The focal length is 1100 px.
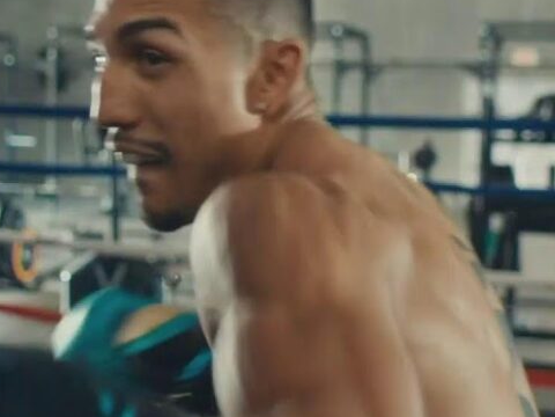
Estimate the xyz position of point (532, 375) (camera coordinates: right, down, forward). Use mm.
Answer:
(771, 506, 3421)

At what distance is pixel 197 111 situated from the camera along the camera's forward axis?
1.05 metres

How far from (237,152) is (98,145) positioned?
18.4 feet

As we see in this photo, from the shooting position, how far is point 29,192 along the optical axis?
23.9ft

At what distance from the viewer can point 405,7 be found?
7216 millimetres

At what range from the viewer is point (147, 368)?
4.62ft

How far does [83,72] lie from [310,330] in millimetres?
7464

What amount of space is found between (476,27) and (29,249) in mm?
3477

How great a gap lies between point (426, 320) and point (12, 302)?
389 cm

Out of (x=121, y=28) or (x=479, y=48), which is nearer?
(x=121, y=28)

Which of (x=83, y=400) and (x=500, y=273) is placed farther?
(x=500, y=273)

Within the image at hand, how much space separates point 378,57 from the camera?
23.8 feet

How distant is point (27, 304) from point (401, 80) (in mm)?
3433

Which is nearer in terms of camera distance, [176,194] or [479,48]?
[176,194]

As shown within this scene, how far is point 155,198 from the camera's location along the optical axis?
1113mm

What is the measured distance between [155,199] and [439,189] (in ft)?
8.88

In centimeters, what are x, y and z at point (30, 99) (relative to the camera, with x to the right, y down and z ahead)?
(-185, -82, 814)

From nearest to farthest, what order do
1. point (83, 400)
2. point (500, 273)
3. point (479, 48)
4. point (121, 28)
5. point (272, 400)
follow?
point (83, 400) → point (272, 400) → point (121, 28) → point (500, 273) → point (479, 48)

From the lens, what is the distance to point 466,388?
88cm

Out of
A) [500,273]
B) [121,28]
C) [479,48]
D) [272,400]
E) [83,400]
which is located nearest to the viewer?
[83,400]

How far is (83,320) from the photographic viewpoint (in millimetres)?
1468

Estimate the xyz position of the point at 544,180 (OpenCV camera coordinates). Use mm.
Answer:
(1513, -163, 6400)

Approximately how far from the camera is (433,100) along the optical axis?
716 centimetres
